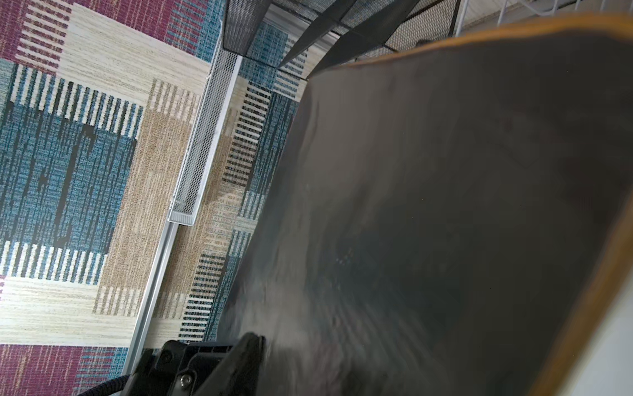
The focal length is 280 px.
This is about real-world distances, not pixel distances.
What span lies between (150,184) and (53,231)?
20.0cm

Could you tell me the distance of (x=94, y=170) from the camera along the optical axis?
642 mm

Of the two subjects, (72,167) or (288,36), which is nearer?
(72,167)

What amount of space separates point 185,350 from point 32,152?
0.653 metres

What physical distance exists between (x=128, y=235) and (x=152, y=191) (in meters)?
0.110

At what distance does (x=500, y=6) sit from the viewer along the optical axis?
41.0 cm

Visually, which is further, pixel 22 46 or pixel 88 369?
pixel 88 369

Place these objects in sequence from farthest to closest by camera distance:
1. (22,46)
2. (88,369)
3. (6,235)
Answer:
(88,369) > (6,235) > (22,46)

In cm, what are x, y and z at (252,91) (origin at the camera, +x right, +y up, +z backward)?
(-15.9, 25.2, -72.1)

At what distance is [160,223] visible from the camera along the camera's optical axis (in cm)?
70.6

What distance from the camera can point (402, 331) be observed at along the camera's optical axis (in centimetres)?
9.6

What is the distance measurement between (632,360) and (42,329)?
94.1cm

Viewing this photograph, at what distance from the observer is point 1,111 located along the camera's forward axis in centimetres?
57.6

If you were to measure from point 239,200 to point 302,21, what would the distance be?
440mm

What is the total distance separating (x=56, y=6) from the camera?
1.884 feet

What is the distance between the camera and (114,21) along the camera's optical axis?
1.991 ft

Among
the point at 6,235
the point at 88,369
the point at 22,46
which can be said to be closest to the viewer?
the point at 22,46

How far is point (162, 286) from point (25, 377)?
308 mm

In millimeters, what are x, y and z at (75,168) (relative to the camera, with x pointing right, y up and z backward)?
(-508, 60, -631)

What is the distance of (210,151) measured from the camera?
0.663m

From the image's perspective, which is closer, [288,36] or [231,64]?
[231,64]

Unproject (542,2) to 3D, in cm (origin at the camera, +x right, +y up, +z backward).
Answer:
(30.7, 24.8, -35.6)

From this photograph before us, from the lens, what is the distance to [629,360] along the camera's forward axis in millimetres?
130
